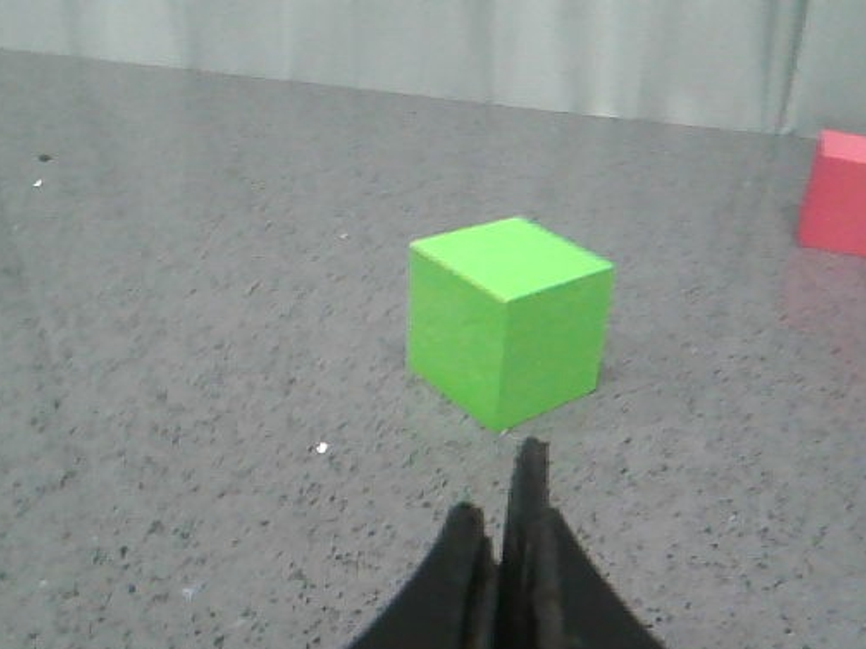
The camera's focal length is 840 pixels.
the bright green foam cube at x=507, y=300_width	8.1 centimeters
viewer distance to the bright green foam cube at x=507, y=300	30.7 centimeters
